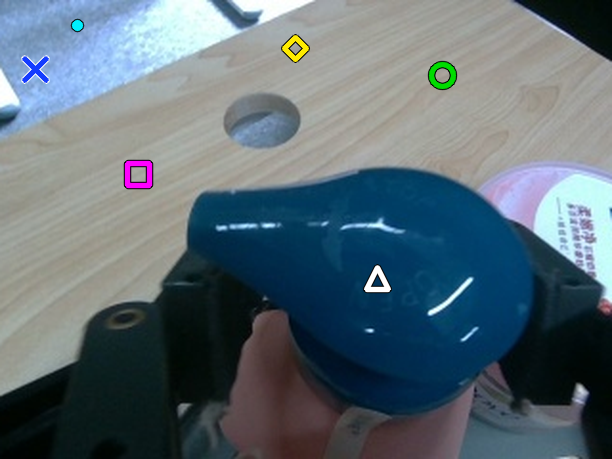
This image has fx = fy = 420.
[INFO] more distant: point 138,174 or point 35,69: point 35,69
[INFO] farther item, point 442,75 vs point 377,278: point 442,75
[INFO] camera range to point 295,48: 311 mm
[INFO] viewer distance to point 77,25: 1310 mm
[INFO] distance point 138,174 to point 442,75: 220 mm
